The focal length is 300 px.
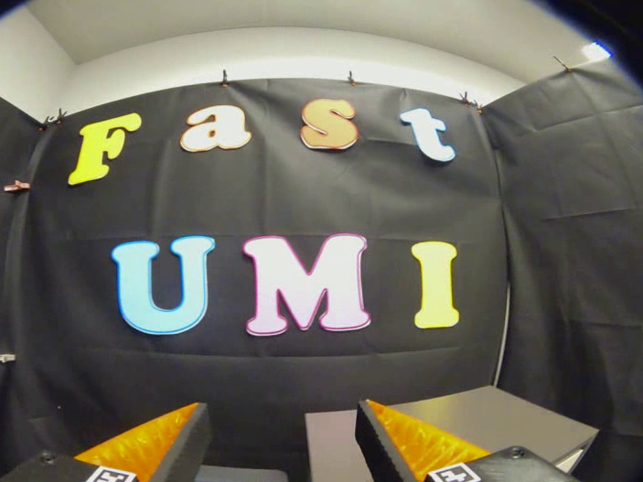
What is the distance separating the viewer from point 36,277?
682 millimetres

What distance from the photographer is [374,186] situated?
93.4cm

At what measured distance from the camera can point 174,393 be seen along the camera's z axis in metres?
0.68

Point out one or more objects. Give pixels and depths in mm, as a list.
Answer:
- grey cabinet (469, 418): 354 mm

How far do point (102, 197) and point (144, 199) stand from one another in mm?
175

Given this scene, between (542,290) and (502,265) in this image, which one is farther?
(502,265)

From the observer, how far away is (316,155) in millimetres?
937

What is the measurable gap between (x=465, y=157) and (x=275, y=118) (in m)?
0.70

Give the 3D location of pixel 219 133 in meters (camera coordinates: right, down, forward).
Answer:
(-0.329, -0.438, 0.928)

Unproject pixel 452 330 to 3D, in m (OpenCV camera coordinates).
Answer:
(0.422, 0.303, 0.844)

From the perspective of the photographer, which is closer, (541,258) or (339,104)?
(541,258)

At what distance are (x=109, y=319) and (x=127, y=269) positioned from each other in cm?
18.8

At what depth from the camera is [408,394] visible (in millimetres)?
773

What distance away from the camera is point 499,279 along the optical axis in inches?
35.79

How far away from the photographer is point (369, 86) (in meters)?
1.05

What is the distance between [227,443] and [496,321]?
0.98 meters

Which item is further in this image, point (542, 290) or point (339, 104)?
point (339, 104)

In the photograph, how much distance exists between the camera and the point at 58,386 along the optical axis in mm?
594
